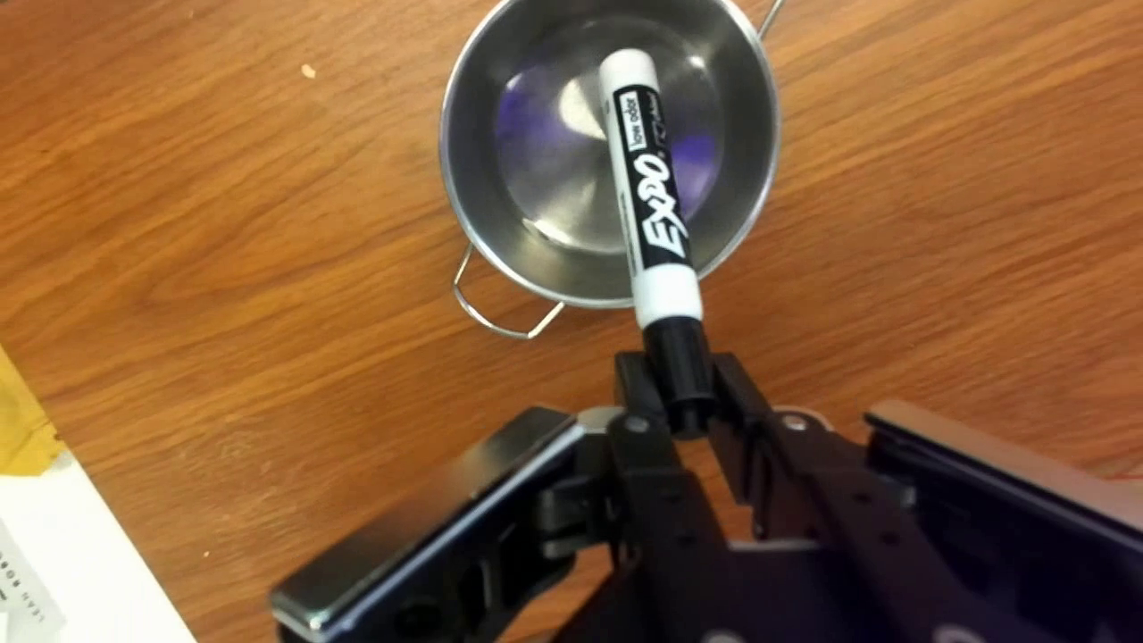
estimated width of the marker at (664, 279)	0.6 inches
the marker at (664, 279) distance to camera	6.6 inches
